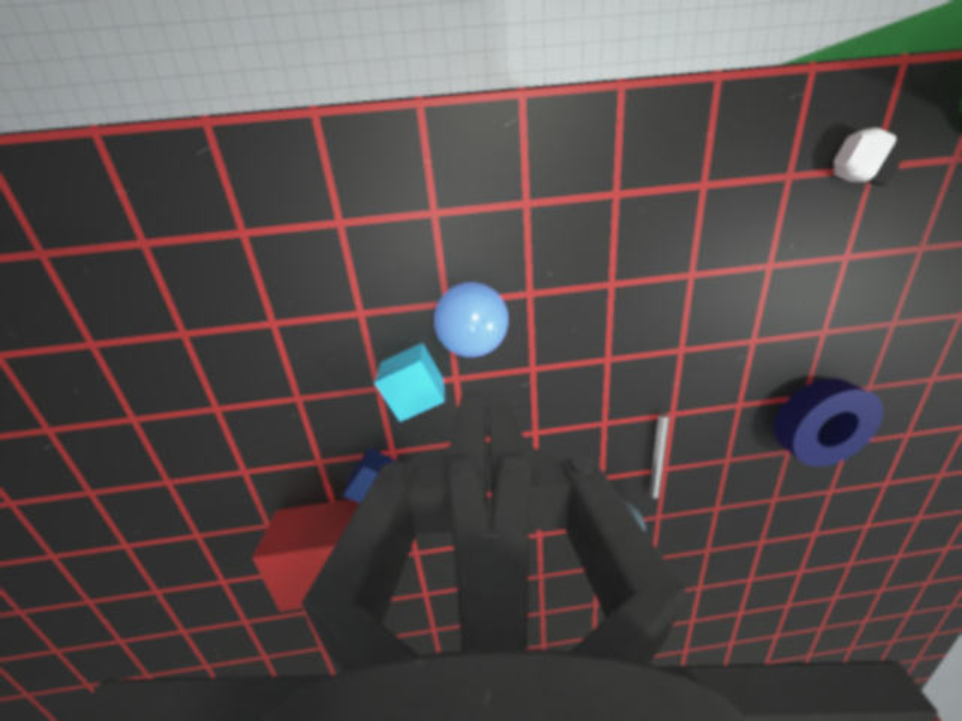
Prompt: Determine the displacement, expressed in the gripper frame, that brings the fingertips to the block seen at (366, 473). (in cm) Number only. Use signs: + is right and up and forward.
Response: -7.9, -12.6, 9.1

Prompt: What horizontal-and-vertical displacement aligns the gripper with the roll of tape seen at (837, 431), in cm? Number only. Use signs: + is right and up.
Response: 28.0, -12.9

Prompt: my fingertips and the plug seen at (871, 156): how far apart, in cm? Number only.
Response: 26.9

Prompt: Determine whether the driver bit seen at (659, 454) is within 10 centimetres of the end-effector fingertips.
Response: no

